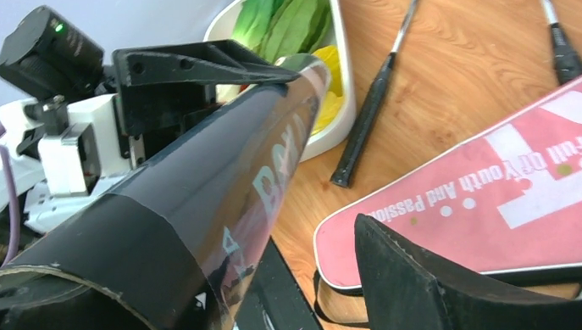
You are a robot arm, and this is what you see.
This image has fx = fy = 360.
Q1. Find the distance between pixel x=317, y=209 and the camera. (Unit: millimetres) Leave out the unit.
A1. 536

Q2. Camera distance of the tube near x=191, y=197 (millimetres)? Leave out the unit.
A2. 113

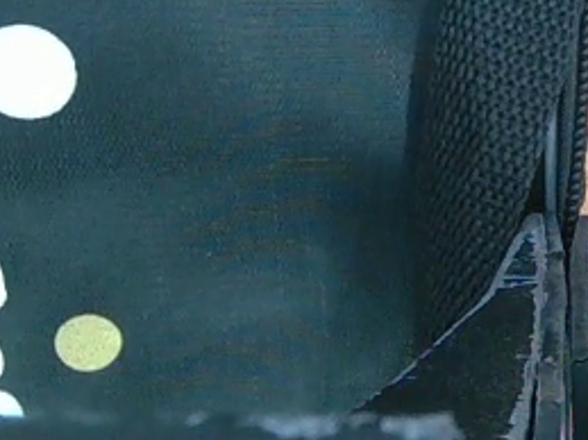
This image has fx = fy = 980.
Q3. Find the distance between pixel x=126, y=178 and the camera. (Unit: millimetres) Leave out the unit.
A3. 203

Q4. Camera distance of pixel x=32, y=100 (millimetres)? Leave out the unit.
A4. 195

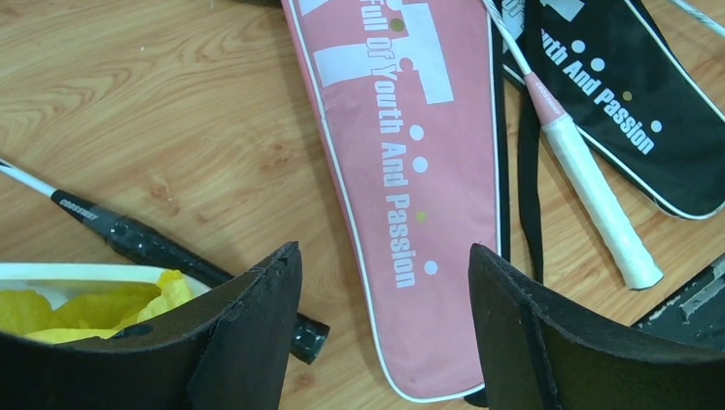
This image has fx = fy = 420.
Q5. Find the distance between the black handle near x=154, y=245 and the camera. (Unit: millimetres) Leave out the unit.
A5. 294

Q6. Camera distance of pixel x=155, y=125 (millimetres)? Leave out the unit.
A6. 323

